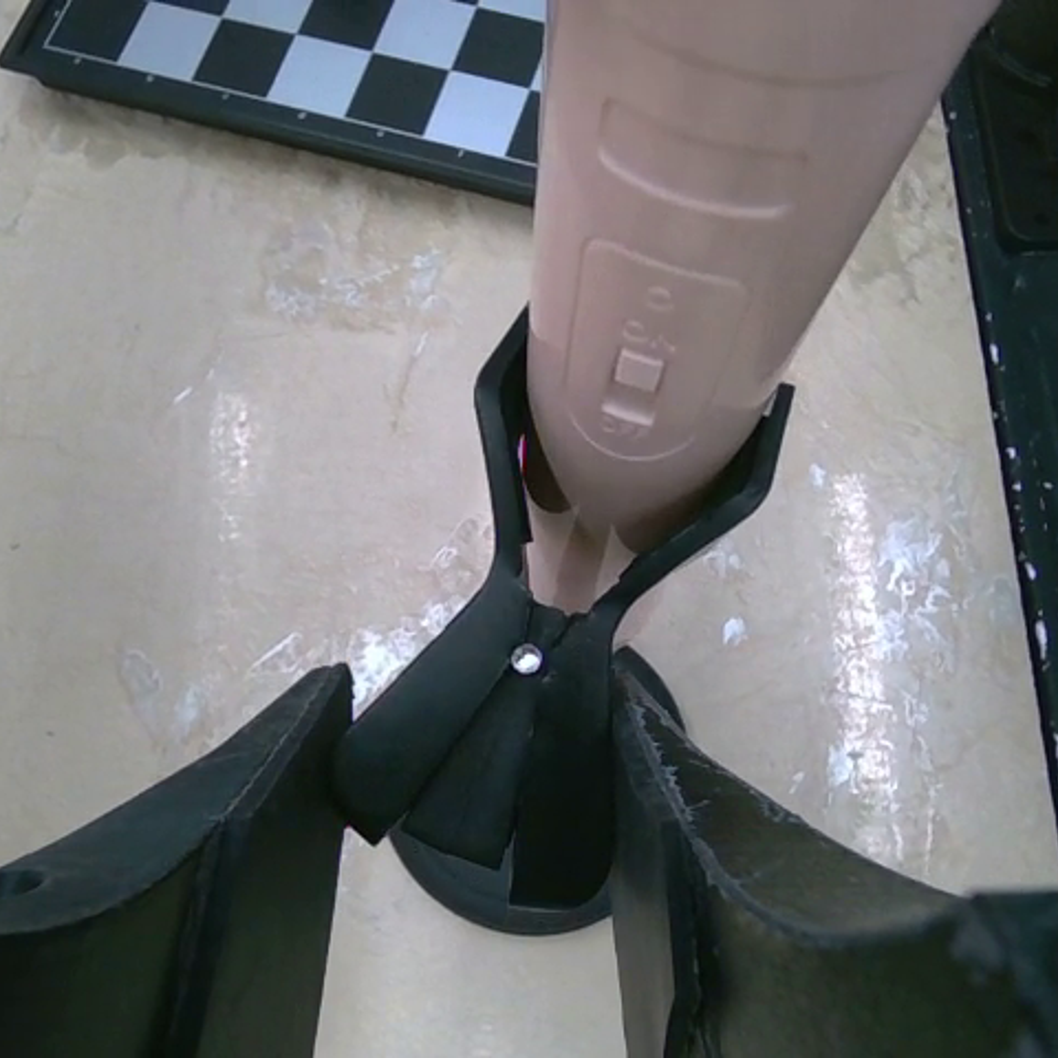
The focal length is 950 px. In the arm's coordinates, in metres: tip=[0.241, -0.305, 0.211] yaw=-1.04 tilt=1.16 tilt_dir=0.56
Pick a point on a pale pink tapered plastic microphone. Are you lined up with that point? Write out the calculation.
Pale pink tapered plastic microphone: at (739, 109)
Spot straight below the gripper: (472, 692)
Offset right in the image ≈ 0.030 m
Offset up in the image ≈ 0.032 m
Image right, in the arm's axes = (cos(yaw), sin(yaw)) = (cos(-1.04), sin(-1.04)) = (0.506, -0.862)
Image up, in the arm's axes = (-sin(yaw), cos(yaw)) = (0.862, 0.506)
Move = offset right × image right + offset up × image up = 0.030 × (0.506, -0.862) + 0.032 × (0.862, 0.506) = (0.043, -0.010) m
New position = tip + move = (0.241, -0.305) + (0.043, -0.010) = (0.284, -0.315) m
Distance to move = √(0.043² + (-0.010)²) = 0.044 m
Lined up (within 0.02 m)? 0.044 ≥ 0.02, so no
